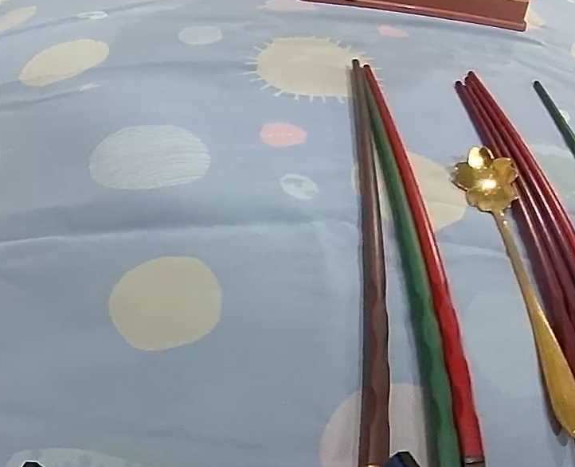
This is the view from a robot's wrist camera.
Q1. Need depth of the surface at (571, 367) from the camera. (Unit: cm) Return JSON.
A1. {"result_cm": 14.4}

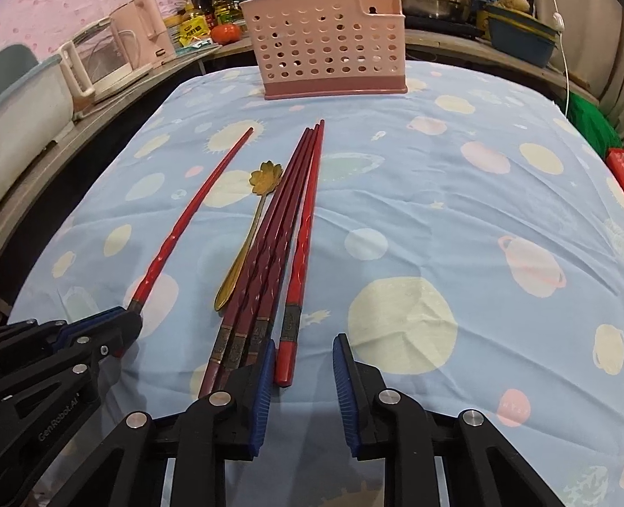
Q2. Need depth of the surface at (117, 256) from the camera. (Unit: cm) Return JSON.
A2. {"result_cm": 18.6}

